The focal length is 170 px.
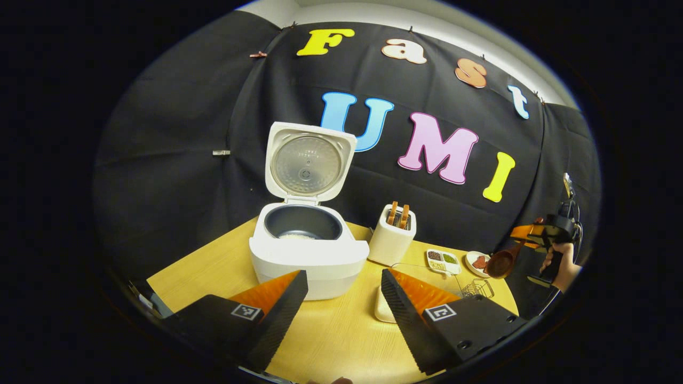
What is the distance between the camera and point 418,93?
58.1 cm

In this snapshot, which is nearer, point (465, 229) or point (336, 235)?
point (336, 235)

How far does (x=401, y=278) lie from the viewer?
4.76 inches

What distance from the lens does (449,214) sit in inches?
28.00

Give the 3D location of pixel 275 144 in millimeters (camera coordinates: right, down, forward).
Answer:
(-176, -153, 406)

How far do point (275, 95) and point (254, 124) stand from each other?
20.7 centimetres

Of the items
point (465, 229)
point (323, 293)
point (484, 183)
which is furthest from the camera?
point (465, 229)

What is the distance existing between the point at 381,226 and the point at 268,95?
866 mm

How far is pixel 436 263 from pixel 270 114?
3.456ft

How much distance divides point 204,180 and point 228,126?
353 millimetres

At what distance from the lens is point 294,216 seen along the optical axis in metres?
0.483

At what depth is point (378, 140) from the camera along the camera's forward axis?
0.702m

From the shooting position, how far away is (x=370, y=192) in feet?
2.532

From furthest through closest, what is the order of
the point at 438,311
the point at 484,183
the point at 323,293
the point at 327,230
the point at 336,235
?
1. the point at 484,183
2. the point at 327,230
3. the point at 336,235
4. the point at 323,293
5. the point at 438,311

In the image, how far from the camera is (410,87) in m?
0.580

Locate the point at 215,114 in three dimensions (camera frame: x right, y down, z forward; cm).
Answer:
(-63.4, -46.1, 57.4)

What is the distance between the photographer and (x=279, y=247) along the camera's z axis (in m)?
0.257

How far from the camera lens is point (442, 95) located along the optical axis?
0.547 meters

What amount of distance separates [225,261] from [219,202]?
0.595m

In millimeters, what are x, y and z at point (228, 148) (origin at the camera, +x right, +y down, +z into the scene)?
(-627, -298, 747)

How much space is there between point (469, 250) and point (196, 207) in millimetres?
1528

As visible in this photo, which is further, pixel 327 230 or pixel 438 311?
pixel 327 230

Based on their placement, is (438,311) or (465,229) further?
(465,229)
